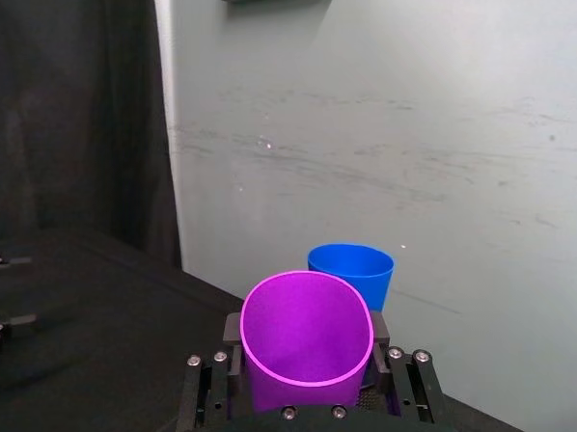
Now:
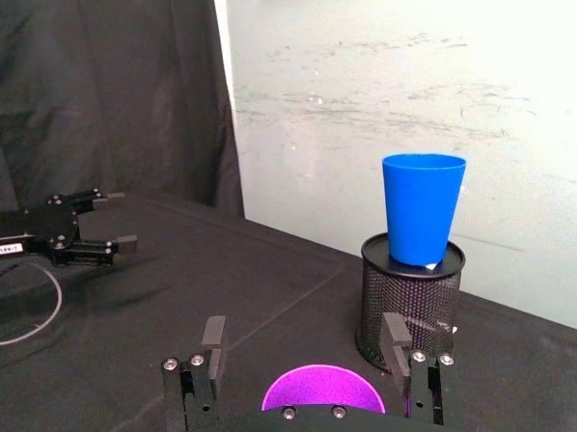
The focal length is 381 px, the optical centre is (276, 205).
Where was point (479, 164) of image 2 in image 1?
[419, 225]
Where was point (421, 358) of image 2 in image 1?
on the gripper
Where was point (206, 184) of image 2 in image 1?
[147, 220]
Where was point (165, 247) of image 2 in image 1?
[86, 304]
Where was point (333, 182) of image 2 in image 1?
[279, 228]
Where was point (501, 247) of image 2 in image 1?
[439, 307]
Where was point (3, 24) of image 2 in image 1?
out of view
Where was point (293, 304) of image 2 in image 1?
hidden
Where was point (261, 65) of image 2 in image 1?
[212, 102]
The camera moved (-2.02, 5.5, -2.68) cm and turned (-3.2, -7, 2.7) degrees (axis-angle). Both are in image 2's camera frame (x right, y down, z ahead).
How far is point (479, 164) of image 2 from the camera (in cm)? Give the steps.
Match in image 1: (419, 225)
Lens distortion: small
Corrected for the turn = (419, 225) rotated by (3.2, 7, -2.7) degrees = (475, 196)
Disparity in y = 196 - 164 = 32 px
Pixels from centre = 196 - 205 = -9 px
Depth = (focal length * move down - pixels from centre * move ahead) / disparity = (381 * 5.5 - (-9) * (-2.68)) / 32 = (2095.5 - 24.12) / 32 = 2071.38 / 32 = 64.7 cm
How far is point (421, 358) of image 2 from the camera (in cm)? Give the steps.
Match in image 1: it moves with the camera, so can't triangulate
Estimated depth: about 13.9 cm
